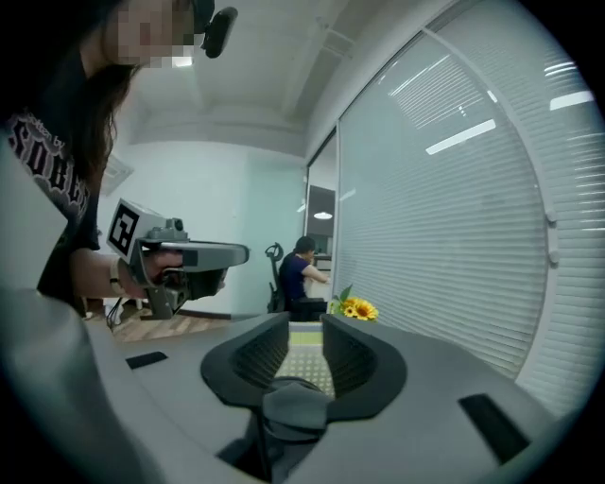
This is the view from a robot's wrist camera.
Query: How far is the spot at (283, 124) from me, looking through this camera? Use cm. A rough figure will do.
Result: 213 cm
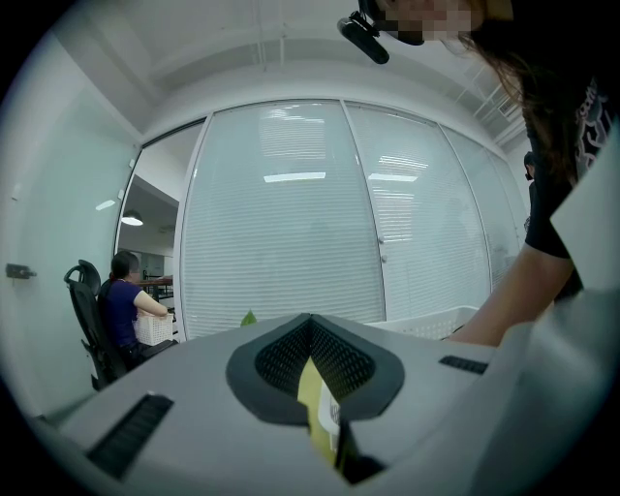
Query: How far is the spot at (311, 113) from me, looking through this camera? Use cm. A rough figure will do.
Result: 87 cm
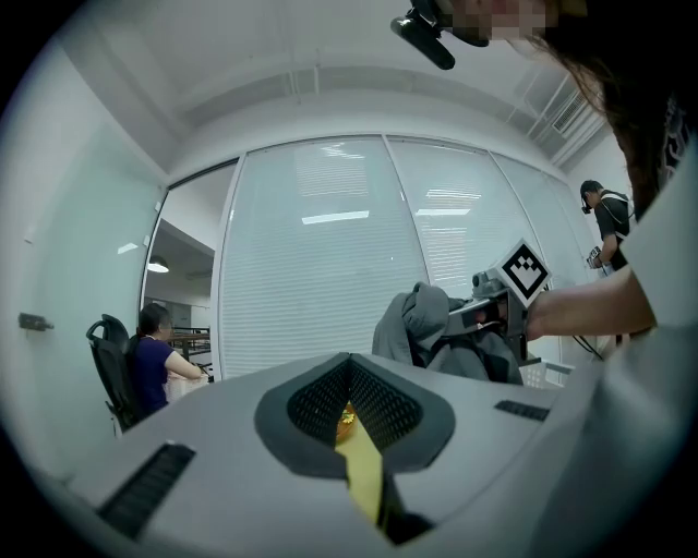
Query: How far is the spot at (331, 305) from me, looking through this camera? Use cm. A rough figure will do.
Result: 74 cm
